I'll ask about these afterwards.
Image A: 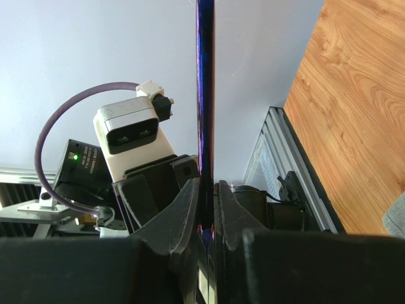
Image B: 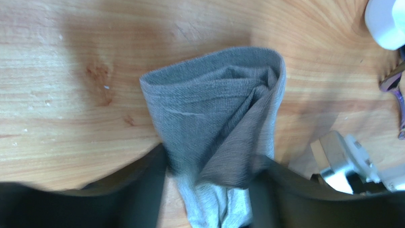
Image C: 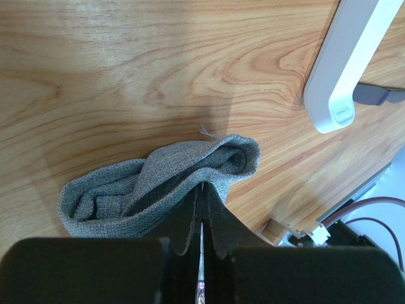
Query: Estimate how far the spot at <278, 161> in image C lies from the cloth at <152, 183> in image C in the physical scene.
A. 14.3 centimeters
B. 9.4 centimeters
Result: A.
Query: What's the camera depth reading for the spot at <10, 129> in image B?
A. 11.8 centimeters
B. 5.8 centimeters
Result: A.
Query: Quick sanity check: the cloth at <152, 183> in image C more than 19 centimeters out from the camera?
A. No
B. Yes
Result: A.
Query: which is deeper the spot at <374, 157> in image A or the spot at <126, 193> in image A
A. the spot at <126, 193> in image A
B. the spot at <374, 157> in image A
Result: B.
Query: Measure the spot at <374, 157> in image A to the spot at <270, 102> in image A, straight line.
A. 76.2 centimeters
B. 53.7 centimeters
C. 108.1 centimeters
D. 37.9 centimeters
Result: D.
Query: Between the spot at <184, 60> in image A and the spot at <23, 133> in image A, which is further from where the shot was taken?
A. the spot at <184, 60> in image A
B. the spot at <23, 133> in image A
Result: B.
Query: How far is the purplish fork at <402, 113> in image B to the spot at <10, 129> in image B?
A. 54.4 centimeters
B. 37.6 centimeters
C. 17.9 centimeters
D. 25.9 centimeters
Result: B.
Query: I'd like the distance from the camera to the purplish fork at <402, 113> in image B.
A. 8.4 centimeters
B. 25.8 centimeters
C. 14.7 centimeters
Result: B.
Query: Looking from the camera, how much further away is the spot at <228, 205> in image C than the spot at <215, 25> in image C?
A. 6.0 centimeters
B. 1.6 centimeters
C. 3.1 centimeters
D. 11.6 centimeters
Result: D.
